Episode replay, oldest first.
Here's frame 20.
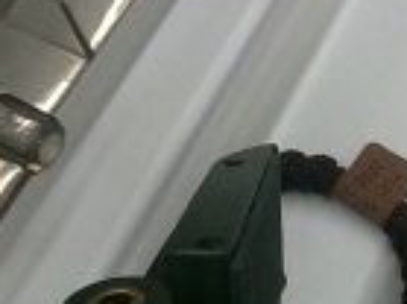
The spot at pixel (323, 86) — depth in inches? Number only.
6.1
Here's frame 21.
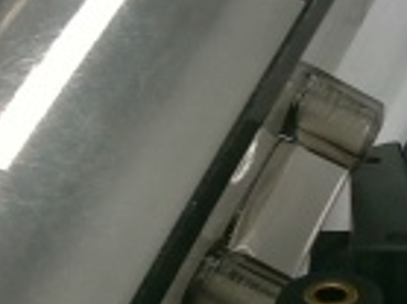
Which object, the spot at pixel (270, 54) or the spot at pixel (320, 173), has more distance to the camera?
spot at pixel (270, 54)
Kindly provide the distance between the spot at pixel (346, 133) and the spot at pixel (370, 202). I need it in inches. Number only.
0.7
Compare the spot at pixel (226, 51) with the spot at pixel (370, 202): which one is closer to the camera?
spot at pixel (370, 202)
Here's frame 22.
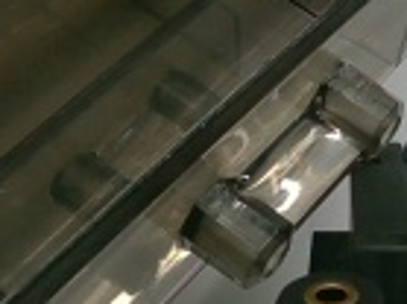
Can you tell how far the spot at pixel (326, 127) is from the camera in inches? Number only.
3.9
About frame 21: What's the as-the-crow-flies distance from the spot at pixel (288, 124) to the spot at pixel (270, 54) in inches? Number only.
2.3
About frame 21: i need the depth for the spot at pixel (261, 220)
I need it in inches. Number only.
3.0
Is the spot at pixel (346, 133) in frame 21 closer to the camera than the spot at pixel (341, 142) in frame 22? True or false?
True.
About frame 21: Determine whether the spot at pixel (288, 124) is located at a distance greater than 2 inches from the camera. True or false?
True.
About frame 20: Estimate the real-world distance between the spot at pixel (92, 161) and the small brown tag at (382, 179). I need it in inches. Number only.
2.6
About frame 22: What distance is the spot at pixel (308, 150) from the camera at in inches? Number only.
3.8
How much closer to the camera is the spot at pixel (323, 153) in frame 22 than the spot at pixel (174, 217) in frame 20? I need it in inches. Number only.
2.0
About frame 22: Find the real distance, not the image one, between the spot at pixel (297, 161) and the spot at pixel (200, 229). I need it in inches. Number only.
0.8
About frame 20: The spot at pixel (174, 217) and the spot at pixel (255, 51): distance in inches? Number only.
1.9
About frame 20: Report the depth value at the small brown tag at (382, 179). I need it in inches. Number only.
5.3
